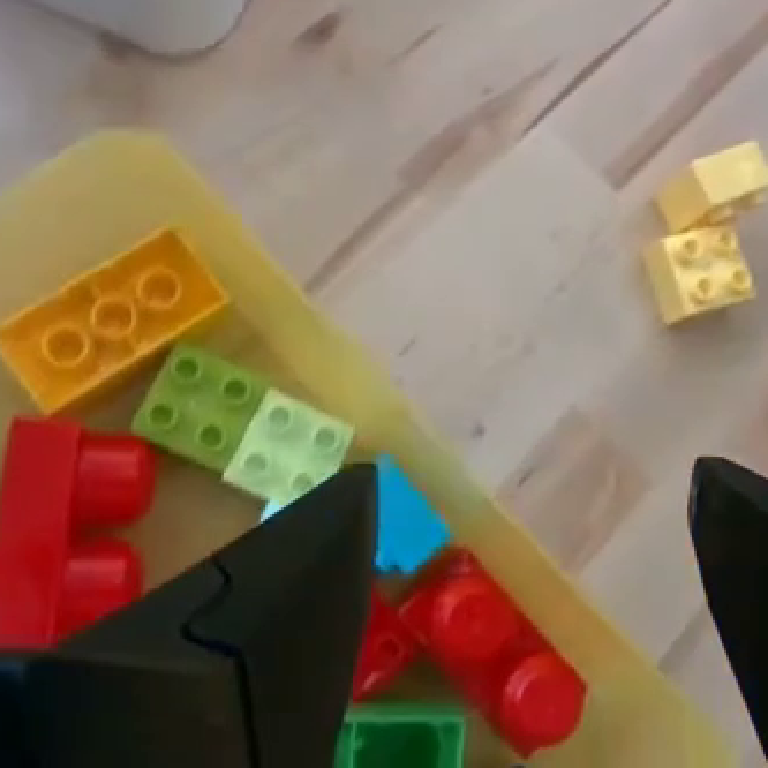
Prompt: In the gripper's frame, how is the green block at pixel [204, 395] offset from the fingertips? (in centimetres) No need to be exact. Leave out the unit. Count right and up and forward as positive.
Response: (-10, -4, 12)

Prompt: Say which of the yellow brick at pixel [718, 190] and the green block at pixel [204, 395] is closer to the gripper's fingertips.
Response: green block

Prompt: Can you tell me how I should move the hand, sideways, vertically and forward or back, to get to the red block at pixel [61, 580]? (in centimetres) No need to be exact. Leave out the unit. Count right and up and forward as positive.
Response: (-12, -7, 8)

